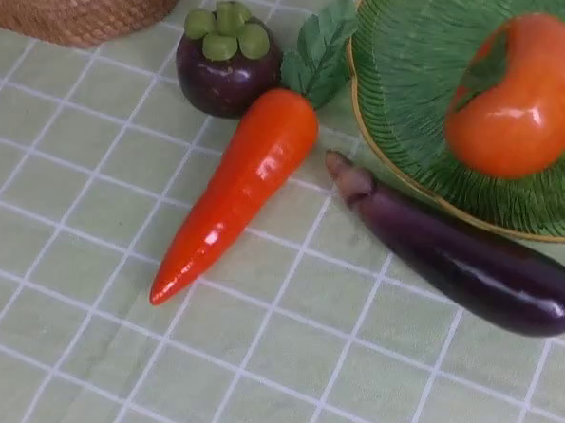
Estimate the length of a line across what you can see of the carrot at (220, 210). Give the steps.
True size ≈ 14.2 cm
Edge pixels: (153, 303), (303, 97)
Size in the image = √((303 − 153)² + (303 − 97)²) = 255 px
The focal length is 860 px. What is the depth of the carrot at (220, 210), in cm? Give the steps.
Depth = focal length × true size ÷ size in the image = 860 × 14.2 ÷ 255 = 47.9 cm
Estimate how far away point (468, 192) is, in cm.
47.8
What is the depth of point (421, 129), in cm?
50.3
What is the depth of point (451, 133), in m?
0.458
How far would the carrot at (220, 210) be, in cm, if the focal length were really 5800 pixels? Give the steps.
Depth = focal length × true size ÷ size in the image = 5800 × 14.2 ÷ 255 = 323.0 cm
